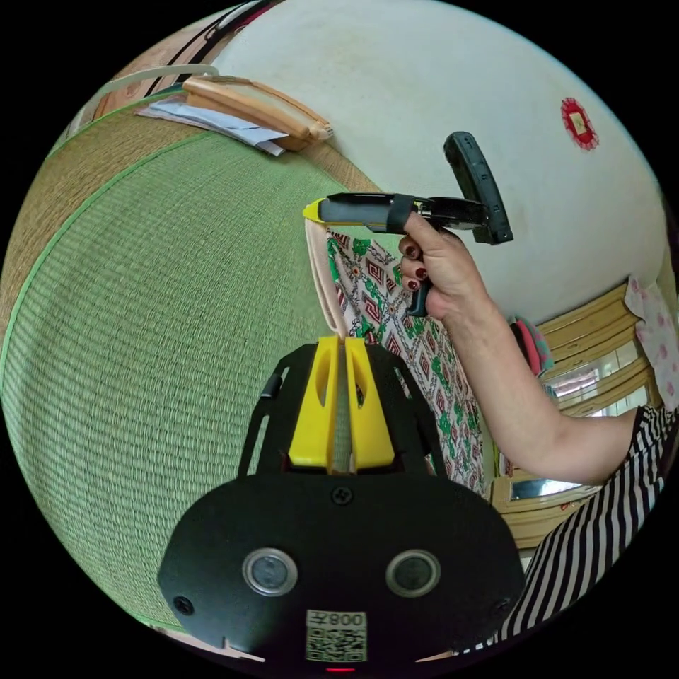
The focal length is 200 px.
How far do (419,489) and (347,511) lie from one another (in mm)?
22

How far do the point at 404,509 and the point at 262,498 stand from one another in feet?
0.13

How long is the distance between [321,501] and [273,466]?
22 mm

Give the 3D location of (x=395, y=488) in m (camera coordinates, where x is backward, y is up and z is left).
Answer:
(-0.048, -0.041, -0.015)

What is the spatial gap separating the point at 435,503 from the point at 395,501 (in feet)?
0.04

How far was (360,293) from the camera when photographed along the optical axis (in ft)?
0.90

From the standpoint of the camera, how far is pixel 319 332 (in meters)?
0.20

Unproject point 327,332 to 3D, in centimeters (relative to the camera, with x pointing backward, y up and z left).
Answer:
(-21.3, 1.5, 1.7)

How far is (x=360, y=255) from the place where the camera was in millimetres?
308

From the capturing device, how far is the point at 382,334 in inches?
11.25

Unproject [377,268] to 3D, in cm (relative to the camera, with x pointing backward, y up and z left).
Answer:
(-33.1, 13.8, -6.1)

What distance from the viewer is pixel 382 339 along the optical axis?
0.28 m

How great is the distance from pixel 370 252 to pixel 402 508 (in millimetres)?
363

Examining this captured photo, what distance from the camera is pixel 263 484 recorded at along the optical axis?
4.8 cm

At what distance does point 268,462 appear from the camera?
2.33 inches

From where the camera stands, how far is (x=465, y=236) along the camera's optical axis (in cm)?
68.7

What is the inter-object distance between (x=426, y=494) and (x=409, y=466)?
0.01 metres

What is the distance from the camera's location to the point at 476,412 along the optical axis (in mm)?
529
